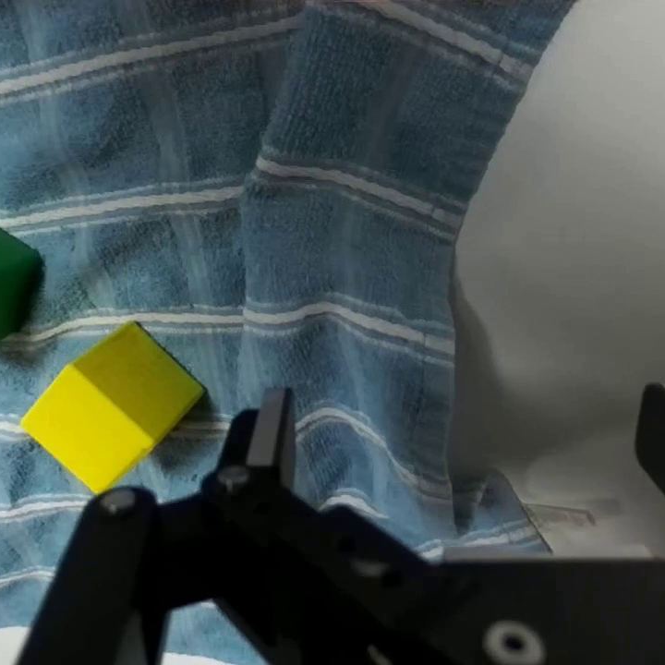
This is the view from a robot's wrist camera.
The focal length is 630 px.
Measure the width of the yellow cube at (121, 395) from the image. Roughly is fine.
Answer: about 7cm
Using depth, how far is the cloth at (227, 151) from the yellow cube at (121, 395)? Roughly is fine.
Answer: about 11cm
